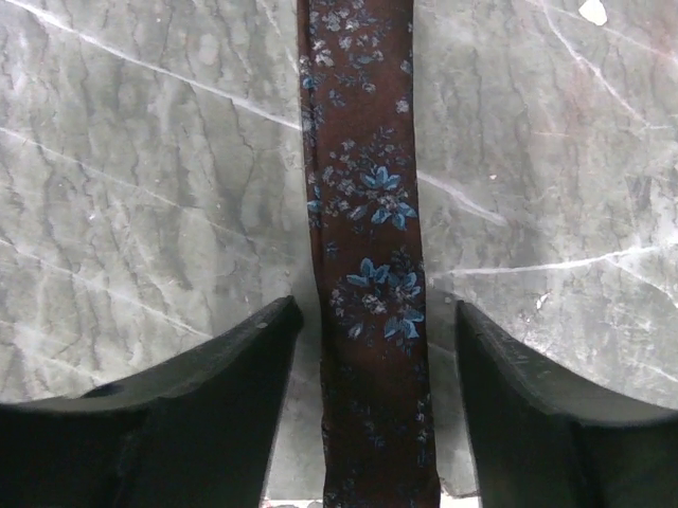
Input: How distant is the dark brown speckled fabric necktie @ <355, 31> from the gripper fingertips? Measure in inches. Digits only.
Output: 3.5
